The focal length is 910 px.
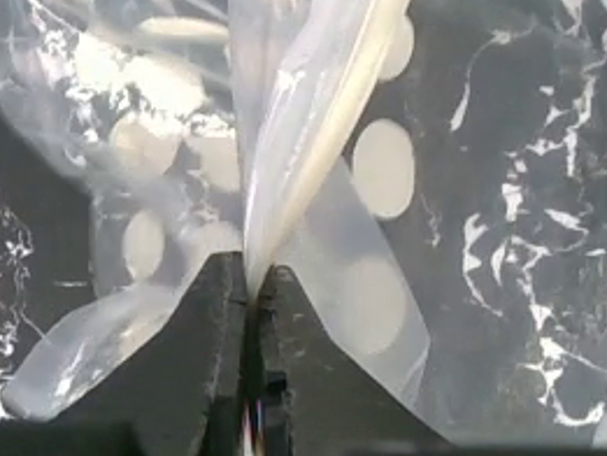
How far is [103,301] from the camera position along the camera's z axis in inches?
15.32

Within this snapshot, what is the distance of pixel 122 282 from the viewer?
387 millimetres

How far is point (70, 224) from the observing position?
1.279 ft

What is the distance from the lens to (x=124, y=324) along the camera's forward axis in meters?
0.375

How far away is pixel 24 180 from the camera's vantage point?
0.392 m

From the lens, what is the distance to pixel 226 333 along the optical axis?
11.4 centimetres

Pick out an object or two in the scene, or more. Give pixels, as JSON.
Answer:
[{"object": "pale zipper", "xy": [324, 131]}, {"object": "bag", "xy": [152, 96]}]

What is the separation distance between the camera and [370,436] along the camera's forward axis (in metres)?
0.086

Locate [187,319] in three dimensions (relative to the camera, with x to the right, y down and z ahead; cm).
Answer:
(-1.5, 1.2, 11.9)

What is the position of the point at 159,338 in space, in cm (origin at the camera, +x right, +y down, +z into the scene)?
(-1.8, 1.3, 11.2)

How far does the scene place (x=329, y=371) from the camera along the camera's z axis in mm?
103
